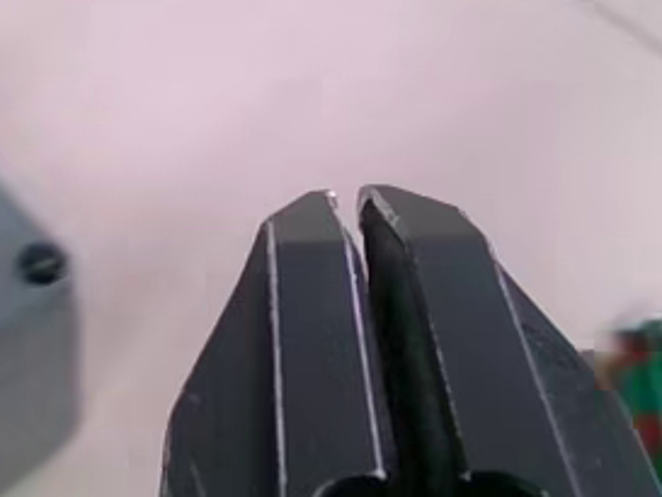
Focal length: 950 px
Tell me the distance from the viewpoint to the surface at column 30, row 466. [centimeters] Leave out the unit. 16.8
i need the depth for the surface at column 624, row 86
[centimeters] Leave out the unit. 25.3
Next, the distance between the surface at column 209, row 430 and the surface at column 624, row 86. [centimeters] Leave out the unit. 21.2
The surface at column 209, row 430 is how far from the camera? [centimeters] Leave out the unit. 6.6
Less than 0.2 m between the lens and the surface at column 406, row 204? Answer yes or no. yes
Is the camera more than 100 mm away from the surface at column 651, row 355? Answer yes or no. yes
